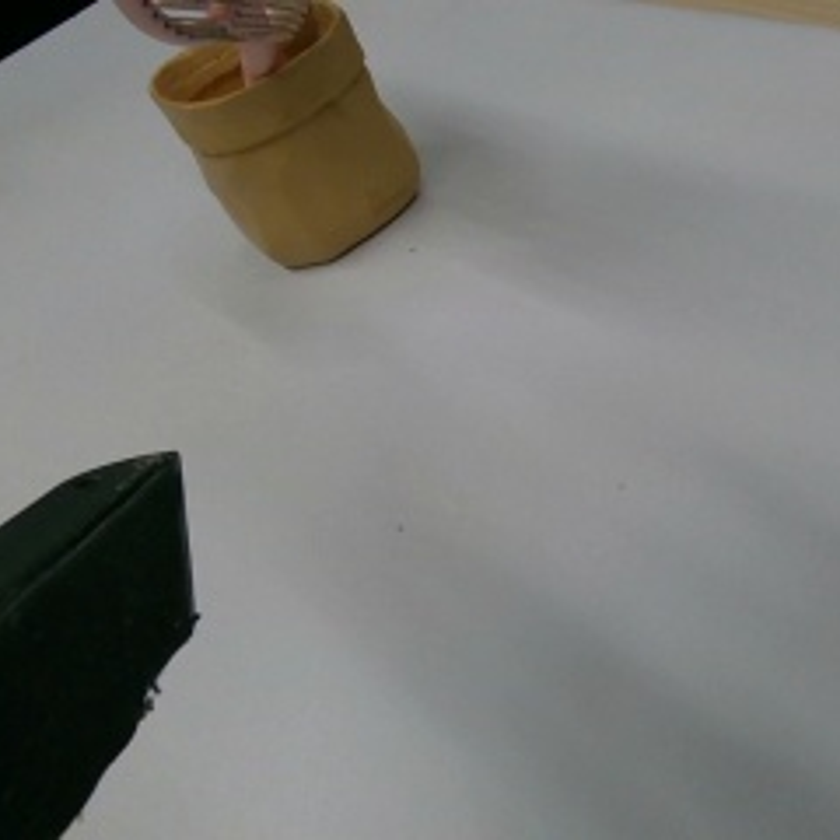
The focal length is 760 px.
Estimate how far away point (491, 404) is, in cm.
24.7
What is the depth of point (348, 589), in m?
0.218
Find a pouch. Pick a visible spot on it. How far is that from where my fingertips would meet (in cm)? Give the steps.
Where the fingertips would meet: pixel (541, 479), depth ≈ 11.2 cm
Pouch: pixel (295, 152), depth ≈ 27.4 cm
Ahead = object depth − fingertip depth = 27.4 − 11.2 = 16.2 cm
Right of the fingertips ≈ -7.6 cm
Down from the fingertips ≈ -10.6 cm
Distance = √(ahead² + right² + down²) = √(16.2² + (-7.6)² + (-10.6)²) = 20.8 cm
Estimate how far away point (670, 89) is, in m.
0.330
